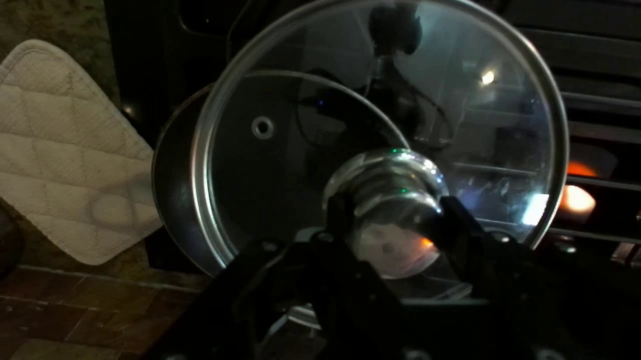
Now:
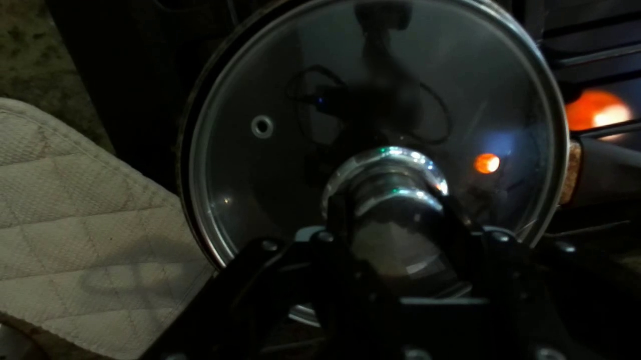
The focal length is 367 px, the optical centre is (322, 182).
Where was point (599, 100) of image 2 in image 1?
hidden
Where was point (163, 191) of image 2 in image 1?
[149, 149]
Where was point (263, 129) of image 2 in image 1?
moved
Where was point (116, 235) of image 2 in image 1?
[104, 169]
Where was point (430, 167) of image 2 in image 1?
moved
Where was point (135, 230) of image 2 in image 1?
[119, 170]
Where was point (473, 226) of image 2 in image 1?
on the gripper
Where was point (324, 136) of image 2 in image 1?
moved
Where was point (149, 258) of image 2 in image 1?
[124, 194]
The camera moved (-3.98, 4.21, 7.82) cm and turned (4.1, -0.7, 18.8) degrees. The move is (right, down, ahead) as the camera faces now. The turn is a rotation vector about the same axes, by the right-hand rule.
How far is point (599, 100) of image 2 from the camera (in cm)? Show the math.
Match in image 1: hidden, so can't triangulate
Depth by eye ≈ 27.1 cm
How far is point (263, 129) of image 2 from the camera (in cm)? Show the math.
Match in image 1: it moved, so can't triangulate
Depth by eye ≈ 17.9 cm
